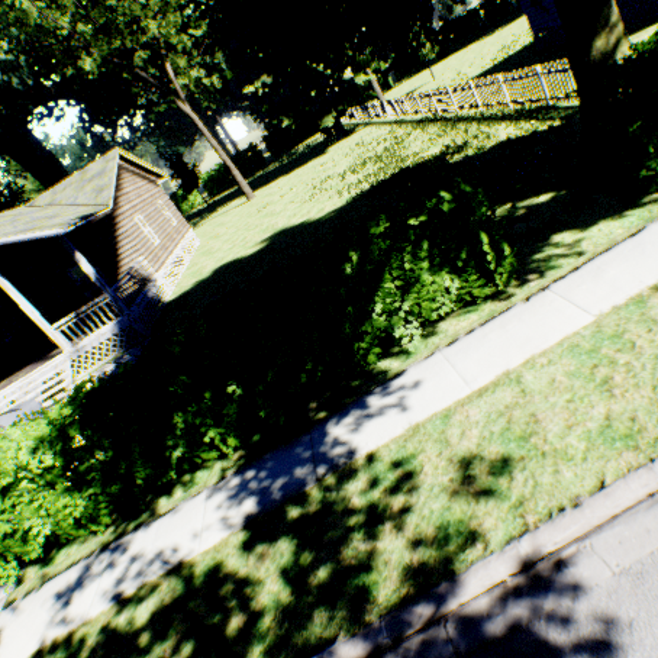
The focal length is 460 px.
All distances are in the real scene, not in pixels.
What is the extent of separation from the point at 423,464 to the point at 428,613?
1.53 metres

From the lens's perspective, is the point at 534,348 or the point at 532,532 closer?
the point at 532,532

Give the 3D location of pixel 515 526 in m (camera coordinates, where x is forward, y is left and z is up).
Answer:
(4.09, -1.64, -1.71)

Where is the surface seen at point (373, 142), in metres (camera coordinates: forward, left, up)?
(27.30, -2.72, 11.35)

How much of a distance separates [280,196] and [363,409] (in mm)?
24226

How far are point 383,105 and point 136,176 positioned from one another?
17.5m

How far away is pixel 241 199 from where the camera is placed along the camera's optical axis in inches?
1587

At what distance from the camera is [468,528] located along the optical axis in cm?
433

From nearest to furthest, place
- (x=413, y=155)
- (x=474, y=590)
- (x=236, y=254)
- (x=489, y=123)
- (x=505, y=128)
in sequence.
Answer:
(x=474, y=590)
(x=505, y=128)
(x=489, y=123)
(x=413, y=155)
(x=236, y=254)

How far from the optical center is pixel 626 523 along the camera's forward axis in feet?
12.2

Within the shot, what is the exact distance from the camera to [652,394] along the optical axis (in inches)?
170

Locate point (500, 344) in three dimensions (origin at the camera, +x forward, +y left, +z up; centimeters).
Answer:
(612, -231, -18)

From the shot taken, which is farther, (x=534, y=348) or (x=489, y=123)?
(x=489, y=123)

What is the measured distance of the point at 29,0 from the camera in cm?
2485

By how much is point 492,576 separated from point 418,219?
167 inches

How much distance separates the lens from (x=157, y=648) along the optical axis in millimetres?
5281

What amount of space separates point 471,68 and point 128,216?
25.7m

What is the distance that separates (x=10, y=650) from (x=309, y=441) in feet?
15.6

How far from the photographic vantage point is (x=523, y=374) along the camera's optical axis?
544 cm

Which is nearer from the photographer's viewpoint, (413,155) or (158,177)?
(413,155)

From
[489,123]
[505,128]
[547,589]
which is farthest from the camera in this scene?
[489,123]

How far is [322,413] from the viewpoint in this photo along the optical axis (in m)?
7.09

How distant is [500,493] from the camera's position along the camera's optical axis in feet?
14.5
